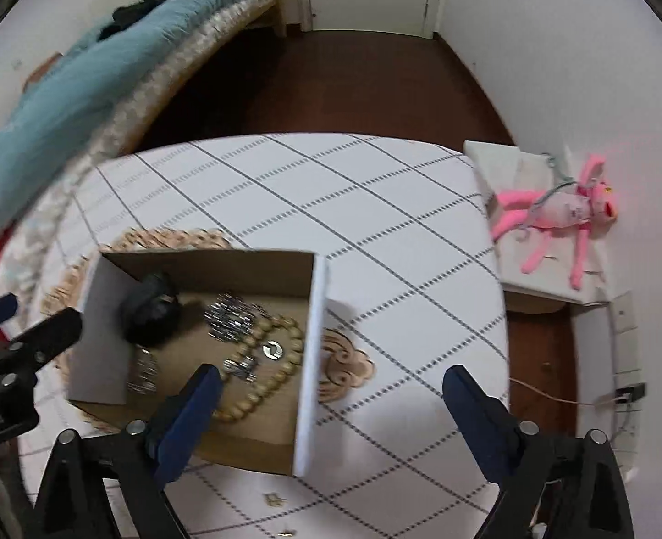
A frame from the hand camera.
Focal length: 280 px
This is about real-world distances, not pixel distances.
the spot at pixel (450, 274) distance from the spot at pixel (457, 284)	0.011 m
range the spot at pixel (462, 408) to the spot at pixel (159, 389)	0.215 m
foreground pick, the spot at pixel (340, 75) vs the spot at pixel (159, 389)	the spot at pixel (159, 389)
